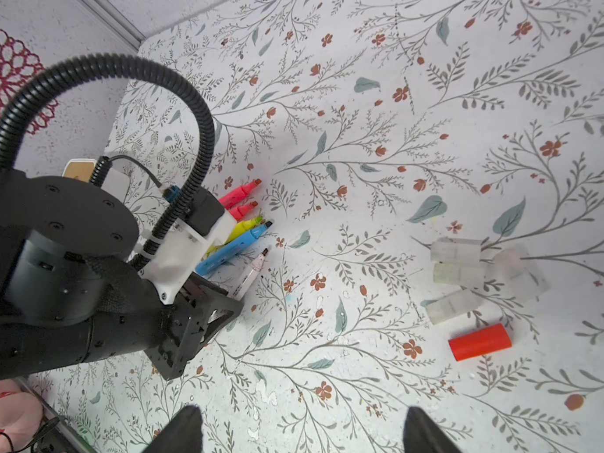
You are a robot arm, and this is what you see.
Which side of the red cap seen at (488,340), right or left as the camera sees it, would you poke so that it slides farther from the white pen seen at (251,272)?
left
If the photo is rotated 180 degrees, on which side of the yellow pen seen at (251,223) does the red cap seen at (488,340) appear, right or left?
left
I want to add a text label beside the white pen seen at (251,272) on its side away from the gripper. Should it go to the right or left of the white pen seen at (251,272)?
left
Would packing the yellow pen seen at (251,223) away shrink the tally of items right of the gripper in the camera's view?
no
